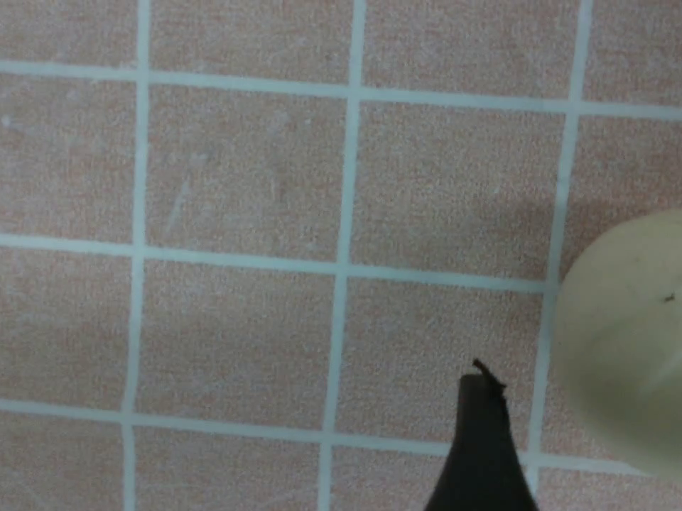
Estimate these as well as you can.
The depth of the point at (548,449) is 14.0cm.
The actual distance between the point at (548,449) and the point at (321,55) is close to 10.0cm.
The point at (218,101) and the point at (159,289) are 4.4cm apart.
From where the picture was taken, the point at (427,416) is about 14.3cm away.
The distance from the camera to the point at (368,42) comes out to 13.7cm.
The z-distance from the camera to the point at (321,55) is 13.9cm.
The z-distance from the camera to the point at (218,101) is 14.2cm.
